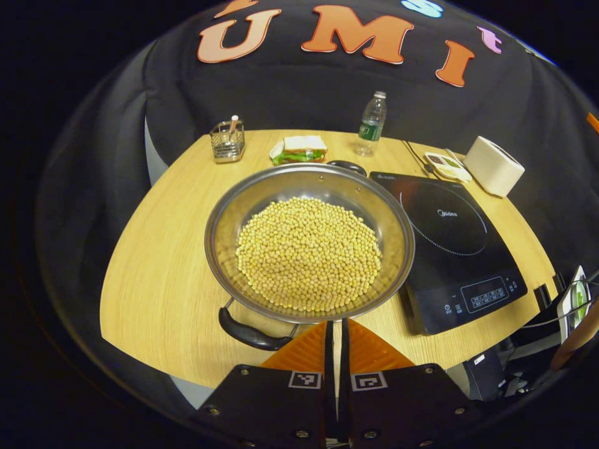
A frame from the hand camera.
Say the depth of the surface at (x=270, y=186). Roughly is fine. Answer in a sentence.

The photo places the surface at (x=270, y=186) at a depth of 30 cm.

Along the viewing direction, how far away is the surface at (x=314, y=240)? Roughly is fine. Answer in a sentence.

From where the picture was taken, the surface at (x=314, y=240) is about 27 cm away.

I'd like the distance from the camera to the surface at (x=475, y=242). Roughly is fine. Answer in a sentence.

The range from the camera to the surface at (x=475, y=242) is 22 cm.

